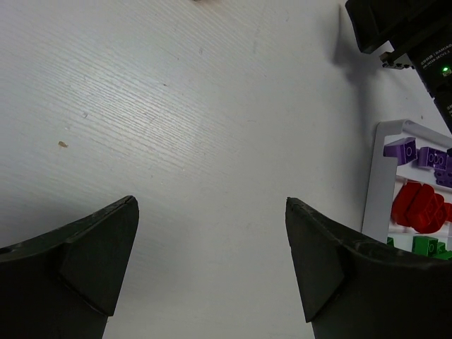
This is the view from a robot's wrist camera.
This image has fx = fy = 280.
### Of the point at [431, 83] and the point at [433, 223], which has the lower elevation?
The point at [433, 223].

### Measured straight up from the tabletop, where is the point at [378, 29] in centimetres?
~5.3 centimeters.

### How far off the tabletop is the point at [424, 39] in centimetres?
~9.3 centimeters.

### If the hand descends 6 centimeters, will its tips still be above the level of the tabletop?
Yes.

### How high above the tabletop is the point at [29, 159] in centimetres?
~0.0 centimeters.

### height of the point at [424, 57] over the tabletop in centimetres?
~9.1 centimeters.

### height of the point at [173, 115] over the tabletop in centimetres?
~0.0 centimeters.

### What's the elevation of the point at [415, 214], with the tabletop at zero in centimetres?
~4.2 centimeters.

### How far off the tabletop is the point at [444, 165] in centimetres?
~2.2 centimeters.

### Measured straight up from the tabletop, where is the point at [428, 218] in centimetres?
~4.8 centimeters.

